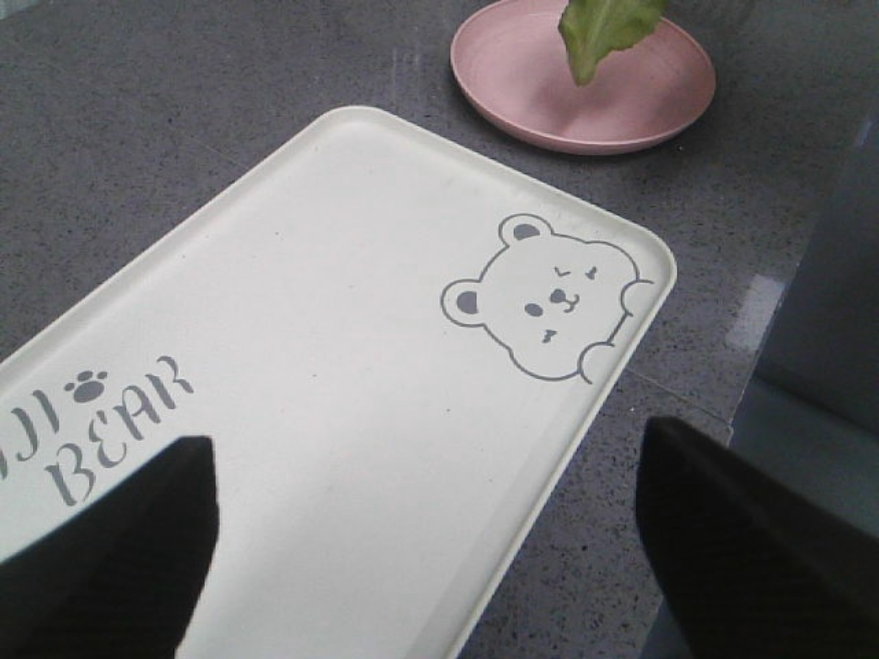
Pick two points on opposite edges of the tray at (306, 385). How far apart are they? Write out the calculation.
Real span ≈ 26.6 cm
Endpoints: (116, 274), (535, 518)
Apparent span = sqrt((535 - 116)^2 + (518 - 274)^2) = 485 px
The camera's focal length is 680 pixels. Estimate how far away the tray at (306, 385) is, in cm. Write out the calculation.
Distance = focal length * real span / apparent span = 680 * 26.6 / 485 = 37.3 cm
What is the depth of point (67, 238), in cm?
42.8
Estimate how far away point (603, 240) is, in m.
0.432
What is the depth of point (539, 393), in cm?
36.3
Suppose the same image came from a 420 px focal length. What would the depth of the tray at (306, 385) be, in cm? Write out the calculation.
Distance = focal length * real span / apparent span = 420 * 26.6 / 485 = 23.0 cm
